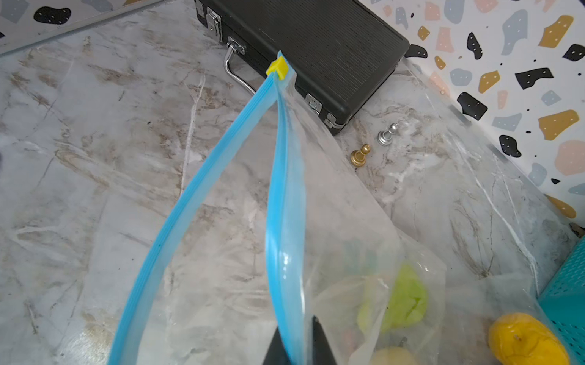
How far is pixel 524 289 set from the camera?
1.201 ft

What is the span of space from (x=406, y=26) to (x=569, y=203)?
1.402ft

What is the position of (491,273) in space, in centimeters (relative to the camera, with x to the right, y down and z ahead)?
(29.6, 12.6, 36.6)

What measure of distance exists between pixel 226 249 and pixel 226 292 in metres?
0.05

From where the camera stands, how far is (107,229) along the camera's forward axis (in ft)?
0.97

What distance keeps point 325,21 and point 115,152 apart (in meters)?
0.35

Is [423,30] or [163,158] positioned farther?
[423,30]

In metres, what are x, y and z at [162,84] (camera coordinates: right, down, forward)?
(-0.189, -0.133, 0.383)

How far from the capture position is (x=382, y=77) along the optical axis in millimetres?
383

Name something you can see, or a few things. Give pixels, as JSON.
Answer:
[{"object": "pear", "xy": [398, 300]}, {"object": "zip-top bag", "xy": [280, 201]}]

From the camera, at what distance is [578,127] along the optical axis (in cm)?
38.9

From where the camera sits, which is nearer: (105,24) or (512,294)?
(512,294)

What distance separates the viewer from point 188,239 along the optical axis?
1.010ft

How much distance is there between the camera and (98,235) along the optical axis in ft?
0.96

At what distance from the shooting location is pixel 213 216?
0.32 meters

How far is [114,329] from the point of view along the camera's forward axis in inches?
10.34

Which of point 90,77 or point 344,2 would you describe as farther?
point 344,2

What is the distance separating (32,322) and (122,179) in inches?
6.10
